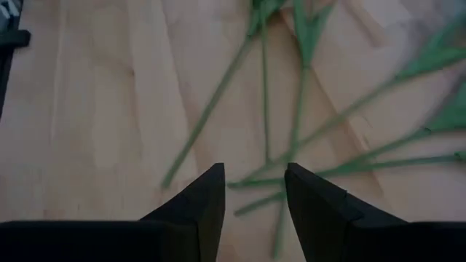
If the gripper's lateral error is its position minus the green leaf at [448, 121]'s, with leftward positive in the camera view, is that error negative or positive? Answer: positive
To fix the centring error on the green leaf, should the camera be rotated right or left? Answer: right
